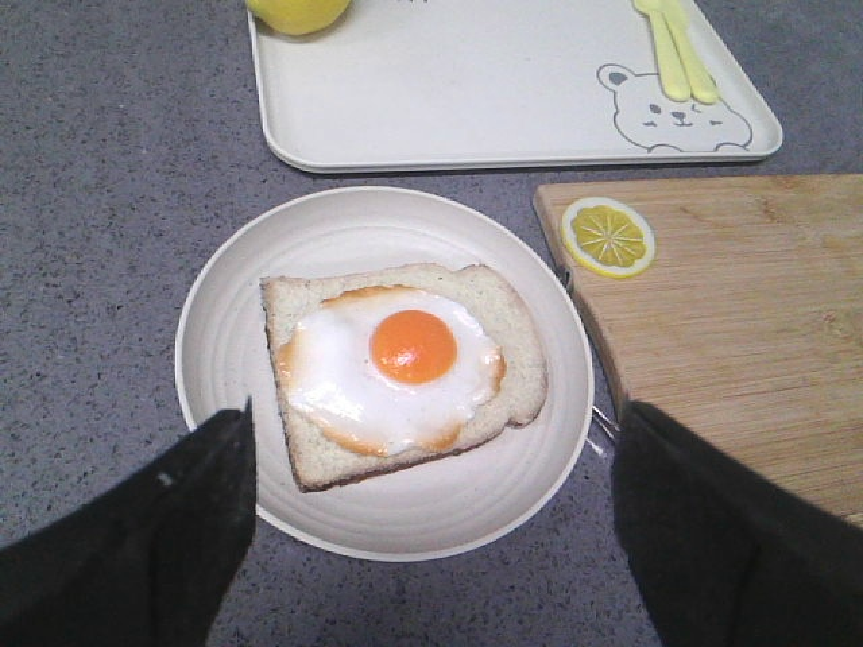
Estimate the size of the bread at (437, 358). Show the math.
Real size ~ 13.3 cm
Opposite edges: (276, 387), (539, 340)
Size in the image = sqrt((539 - 276)**2 + (387 - 340)**2) = 267 px
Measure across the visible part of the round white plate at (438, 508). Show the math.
Real size ~ 19.4 cm
Opposite edges: (263, 214), (512, 528)
Size in the image = sqrt((512 - 263)**2 + (528 - 214)**2) = 401 px
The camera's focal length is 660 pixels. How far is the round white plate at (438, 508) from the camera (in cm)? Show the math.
Distance from the camera = focal length * real size / size in the image = 660 * 19.4 / 401 = 31.9 cm
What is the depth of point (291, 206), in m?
0.348
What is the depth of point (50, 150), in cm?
37.2
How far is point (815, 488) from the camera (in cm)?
33.0
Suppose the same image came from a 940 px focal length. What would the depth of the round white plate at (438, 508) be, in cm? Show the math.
Distance from the camera = focal length * real size / size in the image = 940 * 19.4 / 401 = 45.5 cm
